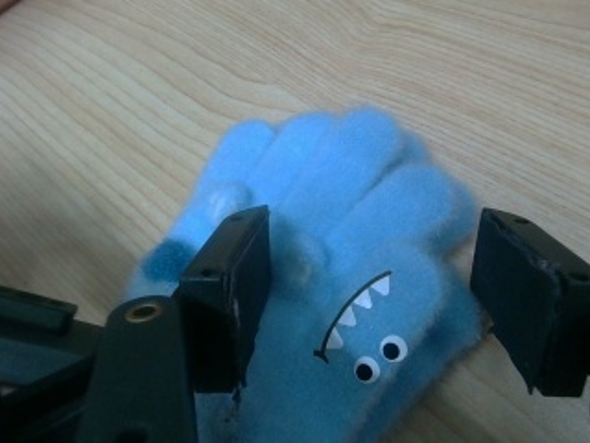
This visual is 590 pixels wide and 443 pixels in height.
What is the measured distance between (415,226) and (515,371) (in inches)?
1.67

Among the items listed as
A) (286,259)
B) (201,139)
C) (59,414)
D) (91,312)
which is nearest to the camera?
(59,414)

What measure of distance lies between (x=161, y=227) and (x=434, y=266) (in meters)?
0.09

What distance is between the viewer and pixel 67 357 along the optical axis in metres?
0.07

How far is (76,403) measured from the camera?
6.9 cm

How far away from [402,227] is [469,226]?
25 mm

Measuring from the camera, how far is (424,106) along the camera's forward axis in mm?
133

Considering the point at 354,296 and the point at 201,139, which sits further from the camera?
the point at 201,139

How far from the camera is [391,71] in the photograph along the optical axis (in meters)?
0.14

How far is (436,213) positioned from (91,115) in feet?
0.48

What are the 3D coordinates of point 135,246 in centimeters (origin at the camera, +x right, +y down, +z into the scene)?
(-5.2, 0.8, 13.8)

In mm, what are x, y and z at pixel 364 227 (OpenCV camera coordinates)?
(18, 2, 100)

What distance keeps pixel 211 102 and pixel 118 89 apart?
1.83 inches

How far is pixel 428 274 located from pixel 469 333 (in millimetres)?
21

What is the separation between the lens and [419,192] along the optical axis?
10.1cm

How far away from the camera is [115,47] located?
0.19 metres

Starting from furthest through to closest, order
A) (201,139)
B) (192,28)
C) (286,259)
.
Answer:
(192,28)
(201,139)
(286,259)

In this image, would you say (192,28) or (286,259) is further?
(192,28)

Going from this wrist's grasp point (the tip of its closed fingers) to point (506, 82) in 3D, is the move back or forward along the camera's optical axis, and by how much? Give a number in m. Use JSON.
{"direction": "forward", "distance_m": 0.018}

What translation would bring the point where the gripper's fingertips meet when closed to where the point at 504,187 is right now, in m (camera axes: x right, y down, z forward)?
(0.042, -0.016, 0.002)

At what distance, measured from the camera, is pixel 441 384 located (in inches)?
3.74

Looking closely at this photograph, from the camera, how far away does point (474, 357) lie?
0.314 feet

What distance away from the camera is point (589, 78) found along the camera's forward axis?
12.2cm

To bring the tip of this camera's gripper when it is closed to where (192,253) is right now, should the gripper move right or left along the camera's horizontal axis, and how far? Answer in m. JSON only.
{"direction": "left", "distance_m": 0.042}

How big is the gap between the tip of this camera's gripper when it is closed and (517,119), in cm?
6.6

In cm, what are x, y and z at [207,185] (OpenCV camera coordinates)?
(-2.4, -1.0, 11.3)
